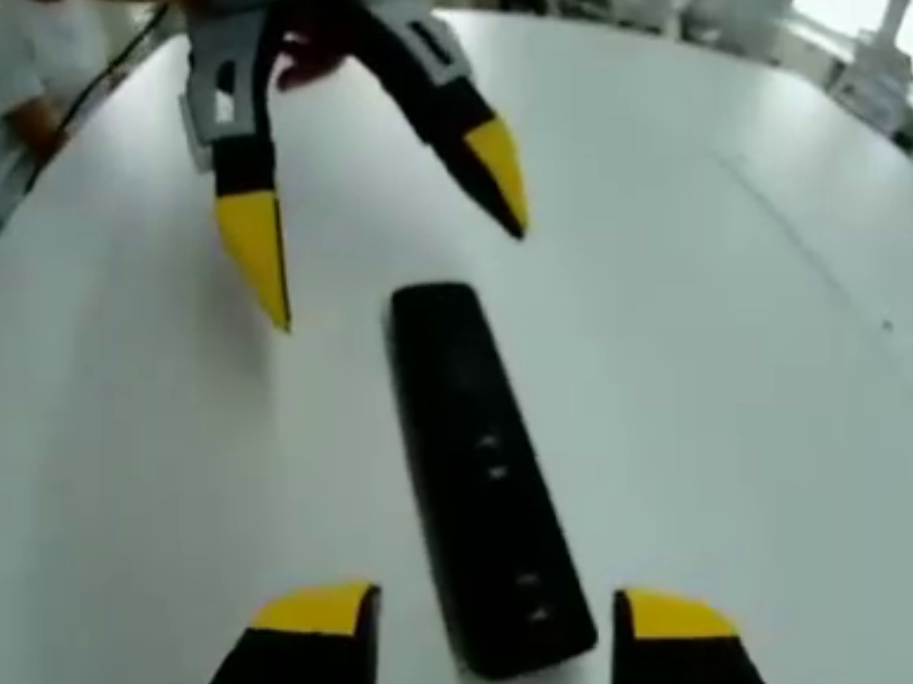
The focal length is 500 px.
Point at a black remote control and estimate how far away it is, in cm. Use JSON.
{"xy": [502, 566], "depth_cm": 13.4}
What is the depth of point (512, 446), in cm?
16.1
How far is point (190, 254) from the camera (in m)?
0.221
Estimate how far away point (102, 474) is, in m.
0.141
